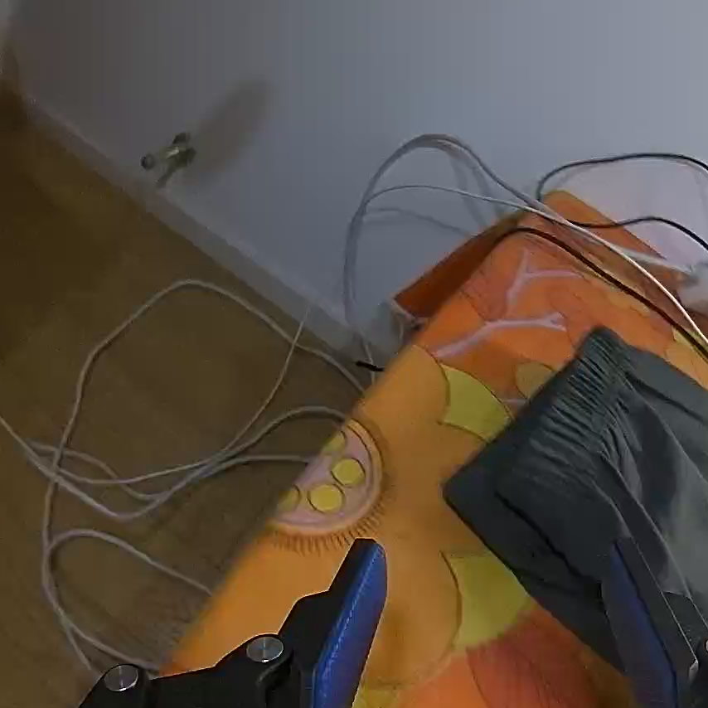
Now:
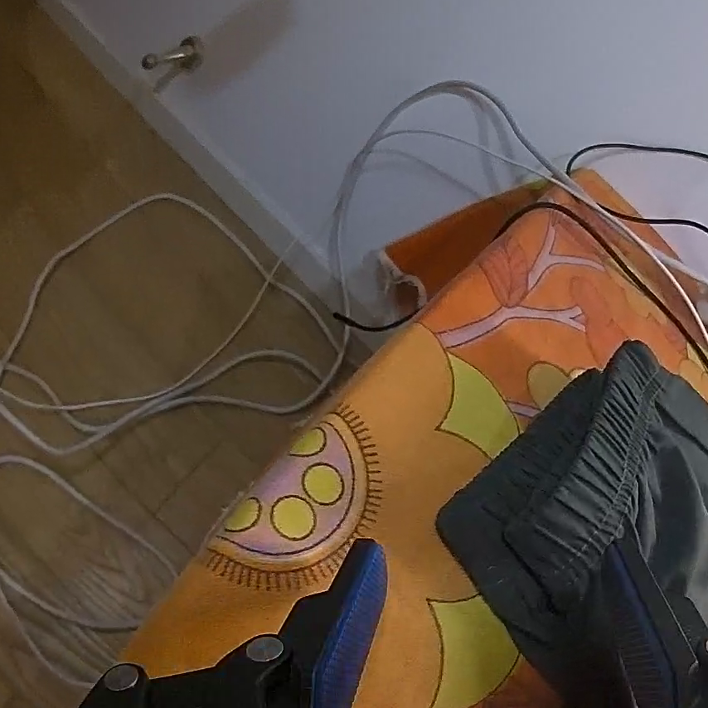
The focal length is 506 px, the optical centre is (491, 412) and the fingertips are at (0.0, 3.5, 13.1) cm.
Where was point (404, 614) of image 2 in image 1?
[422, 569]
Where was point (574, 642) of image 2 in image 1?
[576, 582]
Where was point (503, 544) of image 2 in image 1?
[499, 502]
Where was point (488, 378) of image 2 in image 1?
[479, 379]
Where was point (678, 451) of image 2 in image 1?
[649, 409]
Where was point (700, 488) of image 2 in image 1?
[678, 439]
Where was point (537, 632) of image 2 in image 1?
[543, 574]
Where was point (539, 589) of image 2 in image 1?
[540, 537]
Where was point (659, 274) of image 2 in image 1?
[633, 271]
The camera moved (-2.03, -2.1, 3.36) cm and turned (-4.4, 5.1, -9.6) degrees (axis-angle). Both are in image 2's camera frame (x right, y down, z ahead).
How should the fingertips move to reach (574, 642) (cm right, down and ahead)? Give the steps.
Same point in image 1: (576, 582)
Lens distortion: too large to triangulate
Depth by eye ~ 14.4 cm
Right of the camera ~ 2.6 cm
Down from the camera ~ 7.1 cm
Offset = (right, down, depth) - fingertips = (2.6, 7.1, 14.4) - (0.0, 3.5, 13.1) = (2.6, 3.6, 1.3) cm
Would the fingertips close on that exact spot? no
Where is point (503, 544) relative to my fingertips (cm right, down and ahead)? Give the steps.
Same point in image 1: (499, 502)
Lens distortion: small
Without the rotation = (499, 502) rotated by (4.4, -5.1, 9.6) degrees = (442, 459)
Disparity in y = 459 - 544 = -85 px
Pixels from centre = 459 - 412 = 47 px
Depth = (focal length * move down - pixels from centre * move ahead) / disparity = (506 * (-2.1) - 47 * 3.36) / (-85) = (-1062.6 - 157.92) / (-85) = -1220.52 / (-85) = 14.4 cm
Right of the camera = (x - centre x) * depth / focal length = (503 - 491) * 14.4 / 506 = 0.3 cm
Down from the camera = (y - centre y) * depth / focal length = (544 - 412) * 14.4 / 506 = 3.8 cm
Offset = (right, down, depth) - fingertips = (0.3, 3.8, 14.4) - (0.0, 3.5, 13.1) = (0.3, 0.3, 1.3) cm
Would the fingertips close on that exact spot? maybe
